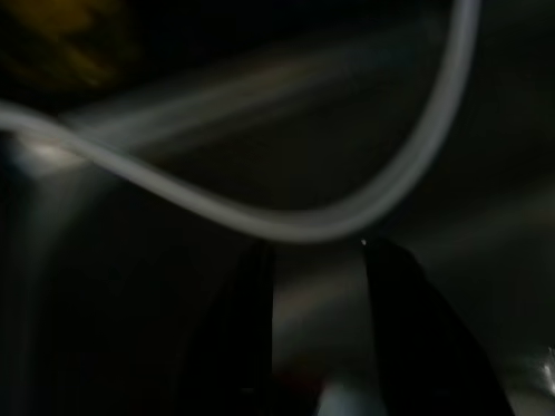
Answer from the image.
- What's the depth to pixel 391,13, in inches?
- About 11.0 in.
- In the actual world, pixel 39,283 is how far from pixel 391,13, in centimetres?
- About 24.9 cm.
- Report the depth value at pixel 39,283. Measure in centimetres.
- About 20.7 cm.
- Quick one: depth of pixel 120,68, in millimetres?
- About 263 mm.
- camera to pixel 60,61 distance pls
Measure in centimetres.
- About 25.7 cm.
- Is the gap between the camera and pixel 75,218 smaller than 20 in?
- Yes.
